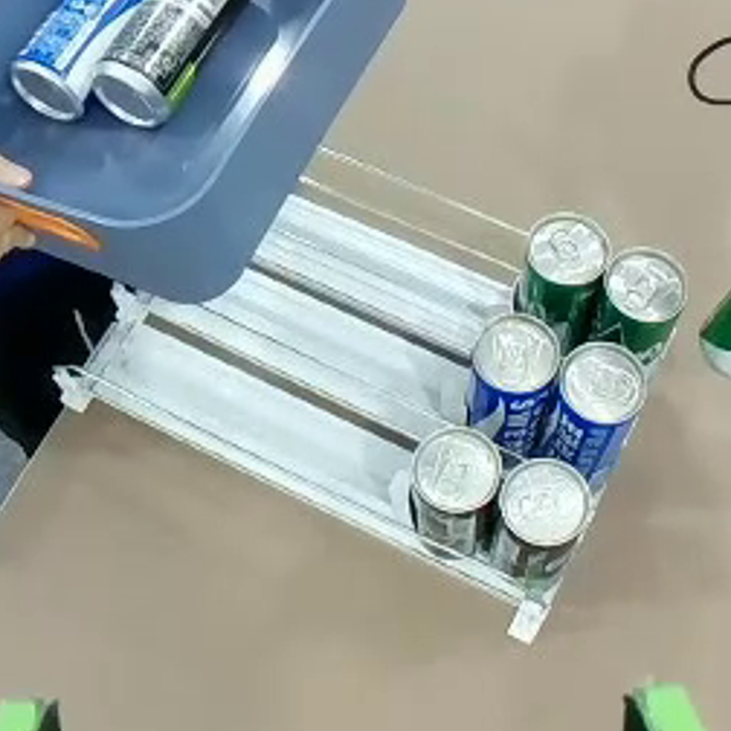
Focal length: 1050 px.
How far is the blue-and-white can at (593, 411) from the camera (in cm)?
60.6
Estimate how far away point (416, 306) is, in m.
0.765
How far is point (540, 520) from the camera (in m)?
0.575
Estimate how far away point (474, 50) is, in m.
0.864
